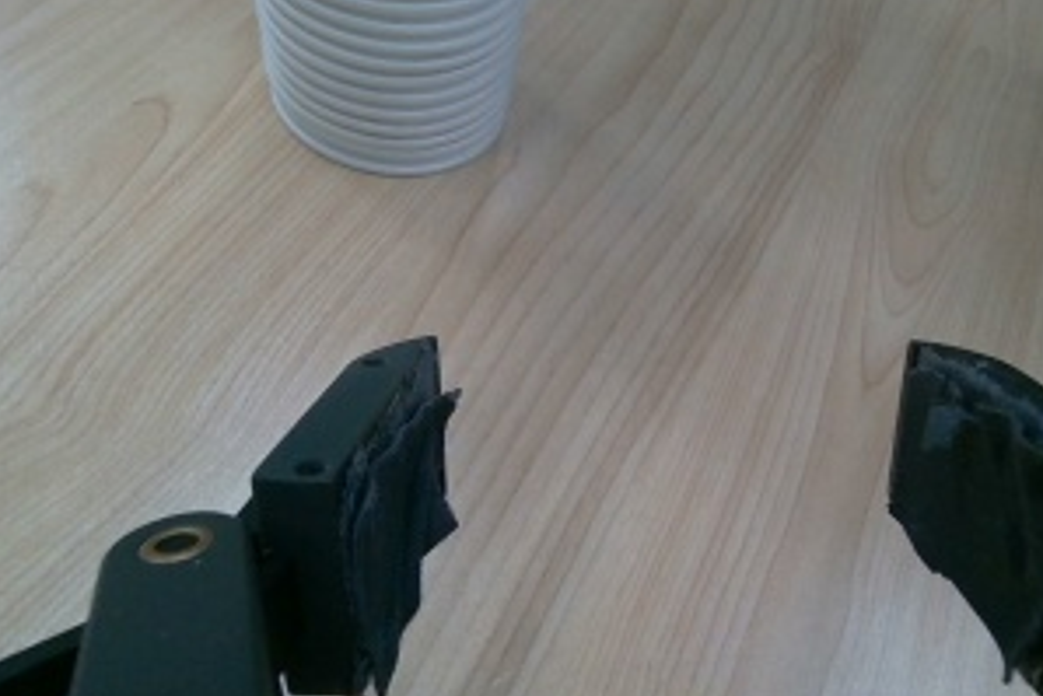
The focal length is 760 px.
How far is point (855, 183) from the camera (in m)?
0.267
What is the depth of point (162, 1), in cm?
23.9
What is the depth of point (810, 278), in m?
0.240
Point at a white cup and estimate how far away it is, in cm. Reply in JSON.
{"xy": [390, 36], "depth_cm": 18.5}
